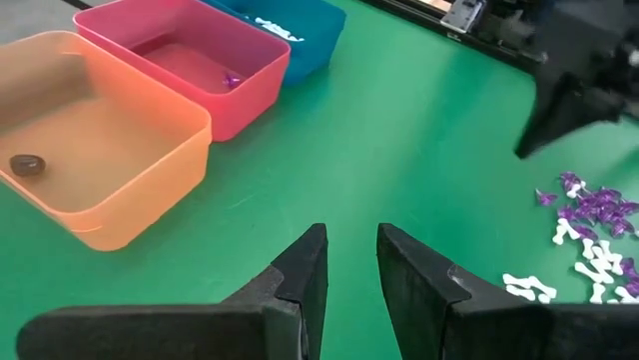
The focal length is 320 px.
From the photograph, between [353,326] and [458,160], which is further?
[458,160]

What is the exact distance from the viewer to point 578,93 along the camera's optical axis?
275 millimetres

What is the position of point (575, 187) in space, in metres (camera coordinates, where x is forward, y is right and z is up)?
(0.415, 0.329, -0.006)

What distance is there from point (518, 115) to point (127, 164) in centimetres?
55.2

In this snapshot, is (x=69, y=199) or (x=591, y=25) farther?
(x=69, y=199)

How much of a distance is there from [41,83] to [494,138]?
1.777ft

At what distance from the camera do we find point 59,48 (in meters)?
0.304

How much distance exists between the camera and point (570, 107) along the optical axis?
0.282 meters

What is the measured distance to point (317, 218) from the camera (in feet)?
1.040

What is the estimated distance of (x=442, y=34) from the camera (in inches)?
25.87

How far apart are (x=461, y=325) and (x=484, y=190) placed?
14.82 inches

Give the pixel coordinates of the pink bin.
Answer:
[191,70]

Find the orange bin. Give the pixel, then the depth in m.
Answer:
(81, 214), 0.199 m

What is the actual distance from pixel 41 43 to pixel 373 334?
0.388 meters

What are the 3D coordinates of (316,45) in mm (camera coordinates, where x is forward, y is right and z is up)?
(418, -8, 178)

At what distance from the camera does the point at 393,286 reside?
3.47 inches

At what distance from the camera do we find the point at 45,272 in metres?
0.239

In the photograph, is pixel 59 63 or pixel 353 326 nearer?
pixel 353 326

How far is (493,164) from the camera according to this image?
1.391ft
